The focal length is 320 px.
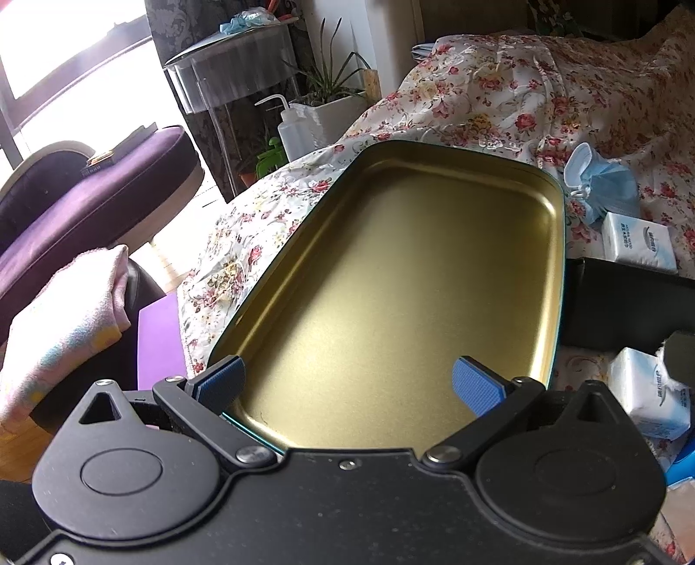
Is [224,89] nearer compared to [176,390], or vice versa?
[176,390]

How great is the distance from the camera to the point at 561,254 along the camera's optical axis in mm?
203

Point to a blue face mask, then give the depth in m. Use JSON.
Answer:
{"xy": [608, 191], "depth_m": 0.218}

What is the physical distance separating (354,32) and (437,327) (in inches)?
22.91

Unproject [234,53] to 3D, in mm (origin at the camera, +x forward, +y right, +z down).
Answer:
(548, -256, -505)

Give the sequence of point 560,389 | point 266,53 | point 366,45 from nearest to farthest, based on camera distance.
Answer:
point 560,389 → point 366,45 → point 266,53

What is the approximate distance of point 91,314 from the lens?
13.32 inches

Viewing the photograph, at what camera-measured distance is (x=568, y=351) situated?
0.632ft

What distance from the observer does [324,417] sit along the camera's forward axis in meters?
0.198

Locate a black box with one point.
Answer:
(630, 304)

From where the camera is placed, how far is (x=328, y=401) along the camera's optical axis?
0.673 feet

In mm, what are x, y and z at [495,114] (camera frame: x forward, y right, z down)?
(334, 180, -209)

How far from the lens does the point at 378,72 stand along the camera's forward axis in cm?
48.5

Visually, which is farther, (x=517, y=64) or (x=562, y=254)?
(x=517, y=64)

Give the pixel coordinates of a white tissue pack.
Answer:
(639,239)

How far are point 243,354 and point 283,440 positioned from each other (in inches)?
2.78

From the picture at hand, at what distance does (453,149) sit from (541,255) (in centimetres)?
13.6

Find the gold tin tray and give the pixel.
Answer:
[558,244]

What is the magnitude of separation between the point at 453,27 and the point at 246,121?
2.367 ft

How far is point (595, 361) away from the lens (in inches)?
7.16

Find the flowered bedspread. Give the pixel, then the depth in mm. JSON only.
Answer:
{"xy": [500, 109], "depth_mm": 328}

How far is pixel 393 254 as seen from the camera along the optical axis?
0.268 meters
